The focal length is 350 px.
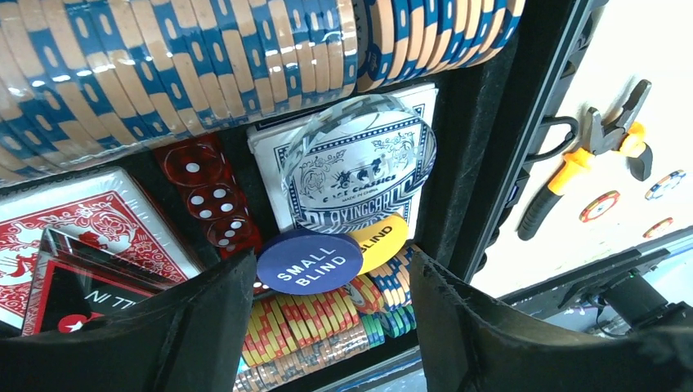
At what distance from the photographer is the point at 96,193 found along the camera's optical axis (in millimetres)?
101

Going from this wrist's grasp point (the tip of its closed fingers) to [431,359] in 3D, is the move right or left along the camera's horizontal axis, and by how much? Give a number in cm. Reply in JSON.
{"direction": "right", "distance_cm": 3.2}

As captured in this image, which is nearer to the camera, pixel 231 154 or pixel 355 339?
pixel 231 154

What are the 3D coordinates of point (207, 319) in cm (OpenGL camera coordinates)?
(-3.9, -3.2, -9.4)

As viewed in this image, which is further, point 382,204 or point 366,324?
point 366,324

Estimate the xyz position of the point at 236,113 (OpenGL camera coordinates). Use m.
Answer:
(-0.026, 0.019, -0.078)

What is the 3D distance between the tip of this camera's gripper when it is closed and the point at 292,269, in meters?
0.02

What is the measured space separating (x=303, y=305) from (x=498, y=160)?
0.12 m

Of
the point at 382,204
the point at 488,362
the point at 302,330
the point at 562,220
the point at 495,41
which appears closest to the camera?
the point at 488,362

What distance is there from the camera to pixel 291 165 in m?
0.12

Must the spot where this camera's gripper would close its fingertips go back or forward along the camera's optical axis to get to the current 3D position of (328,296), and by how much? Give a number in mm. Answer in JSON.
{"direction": "forward", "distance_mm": 32}

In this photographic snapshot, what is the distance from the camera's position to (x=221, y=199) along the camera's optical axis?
0.399 feet

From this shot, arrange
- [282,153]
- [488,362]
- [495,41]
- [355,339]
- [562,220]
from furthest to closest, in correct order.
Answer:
[562,220]
[355,339]
[282,153]
[495,41]
[488,362]

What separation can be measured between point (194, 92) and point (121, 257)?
3.30 inches

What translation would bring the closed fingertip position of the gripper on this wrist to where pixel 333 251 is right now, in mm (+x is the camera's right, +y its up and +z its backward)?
(0, 2, -3)

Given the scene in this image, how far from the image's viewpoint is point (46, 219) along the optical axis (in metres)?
0.10

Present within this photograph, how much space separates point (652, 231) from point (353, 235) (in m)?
0.50

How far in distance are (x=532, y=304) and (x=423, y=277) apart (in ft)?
1.50

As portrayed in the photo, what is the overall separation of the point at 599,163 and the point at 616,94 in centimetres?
7.6

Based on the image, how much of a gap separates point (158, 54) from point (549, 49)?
3.75 inches

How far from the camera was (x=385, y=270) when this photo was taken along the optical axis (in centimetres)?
18.8

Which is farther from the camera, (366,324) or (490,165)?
(366,324)

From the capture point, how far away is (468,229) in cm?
16.3

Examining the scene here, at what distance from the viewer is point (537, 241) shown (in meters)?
0.33

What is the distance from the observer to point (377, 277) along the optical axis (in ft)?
0.61

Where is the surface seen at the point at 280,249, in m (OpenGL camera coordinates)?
(-0.028, -0.020, -0.140)

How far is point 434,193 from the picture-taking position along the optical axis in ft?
0.52
